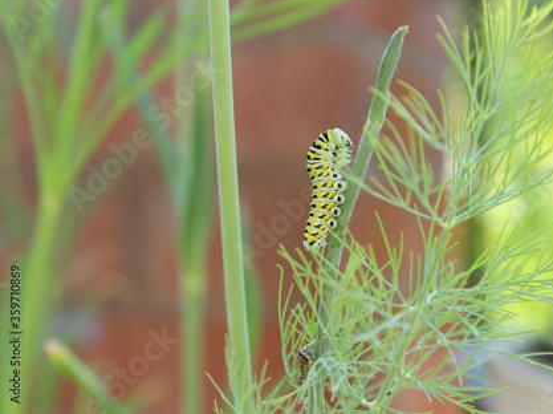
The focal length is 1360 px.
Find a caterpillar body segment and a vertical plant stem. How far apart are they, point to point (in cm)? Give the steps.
Caterpillar body segment: pixel (325, 185), depth: about 35.4 cm
Vertical plant stem: pixel (353, 194), depth: about 30.2 cm
Difference across the image: about 0.7 cm
Depth difference = 35.4 - 30.2 = 5.2 cm
Total distance = sqrt(difference across the image^2 + depth difference^2) = sqrt(0.7^2 + 5.2^2) = 5.2 cm
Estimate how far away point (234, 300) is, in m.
0.303
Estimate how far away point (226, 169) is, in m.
0.302
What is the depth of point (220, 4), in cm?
30.4
